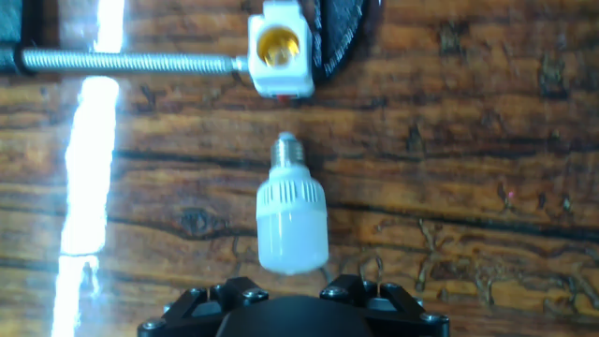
### How far away from the viewer does the white socket block at [279, 50] sit? Use cm.
29.8

### How far away from the viewer does point [445, 281] sit? Use cm.
31.8

### How far away from the viewer does the wooden worktop at [487, 168] sit? Use cm.
31.5

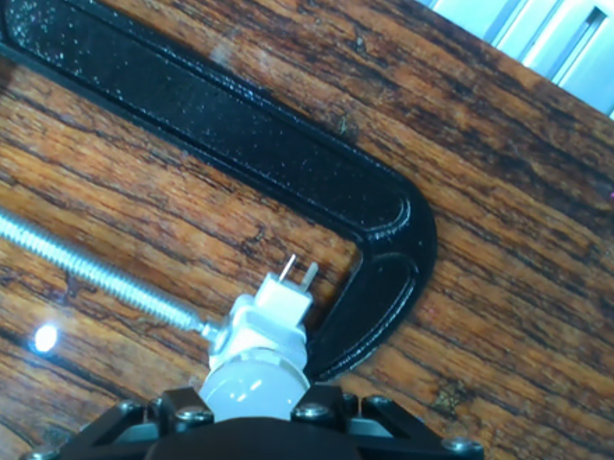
### How far away from the viewer does point [581, 11] sit? Use cm.
33.2

### How far away from the viewer does the white socket block at [271, 314] sit? Use cm.
34.2

### How far away from the viewer does point [183, 343] sit? Use cm.
36.3

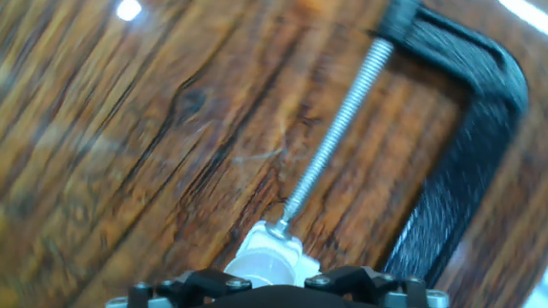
### How far away from the viewer does point [380, 5] sit? Use cm.
35.4

### How far away from the viewer does point [319, 82] sit? Use cm.
36.0

### How far away from the viewer does point [194, 201] sit? Use cm.
37.0

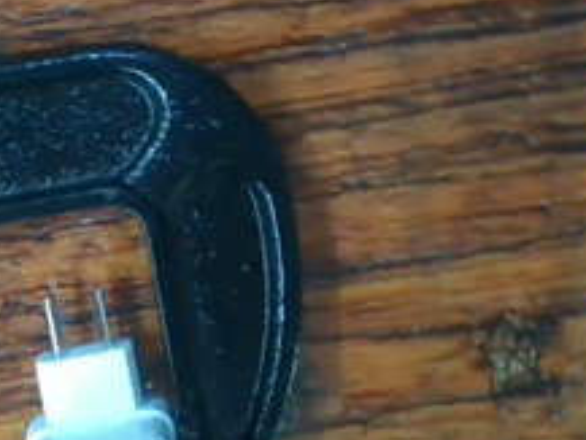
### How far away from the viewer does point [344, 314] sit? Use cm.
35.6

### How far away from the viewer does the small white socket block at [106, 403] sit? Use cm.
33.3

### How far away from the viewer does point [163, 403] sit? Use cm.
34.3

